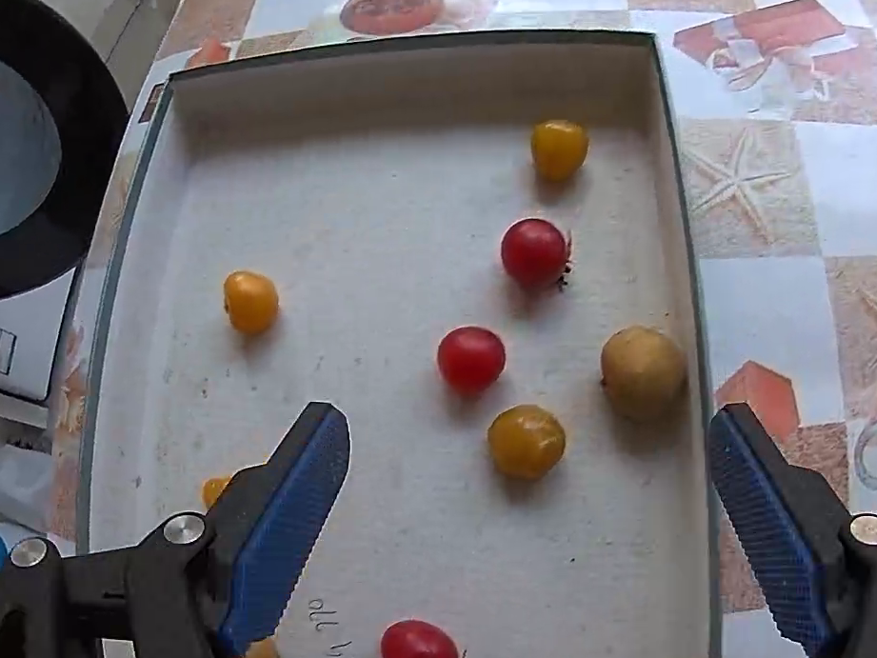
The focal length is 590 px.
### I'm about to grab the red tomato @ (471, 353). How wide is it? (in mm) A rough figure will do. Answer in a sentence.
The red tomato @ (471, 353) is approximately 22 mm in width.

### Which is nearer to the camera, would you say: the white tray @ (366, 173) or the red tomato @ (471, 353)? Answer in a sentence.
For the white tray @ (366, 173) versus the red tomato @ (471, 353), closer to the camera is the red tomato.

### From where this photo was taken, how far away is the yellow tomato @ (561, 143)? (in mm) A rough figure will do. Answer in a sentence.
By my estimate, the yellow tomato @ (561, 143) is 208 mm from the camera.

